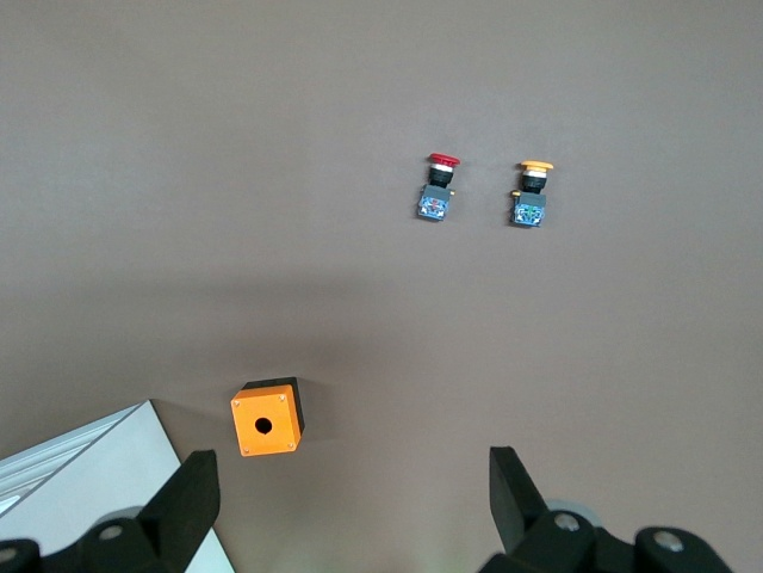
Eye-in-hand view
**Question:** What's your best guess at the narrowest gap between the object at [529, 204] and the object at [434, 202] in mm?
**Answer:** 76 mm

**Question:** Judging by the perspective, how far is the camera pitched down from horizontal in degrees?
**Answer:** 81°

